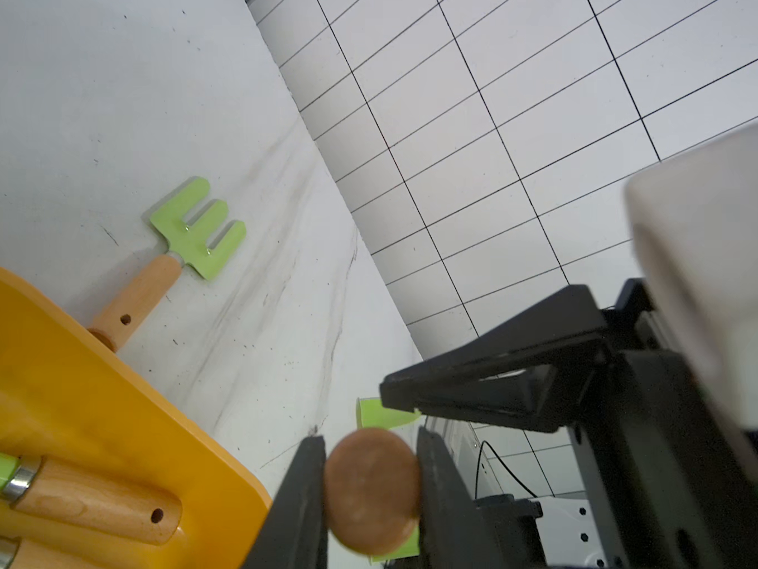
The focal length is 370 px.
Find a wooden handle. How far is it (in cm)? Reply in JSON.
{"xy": [70, 495], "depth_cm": 18.2}
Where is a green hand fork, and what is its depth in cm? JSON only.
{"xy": [122, 315], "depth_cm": 23.4}
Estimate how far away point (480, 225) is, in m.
0.609
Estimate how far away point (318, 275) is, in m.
0.481
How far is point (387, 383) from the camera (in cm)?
12.7
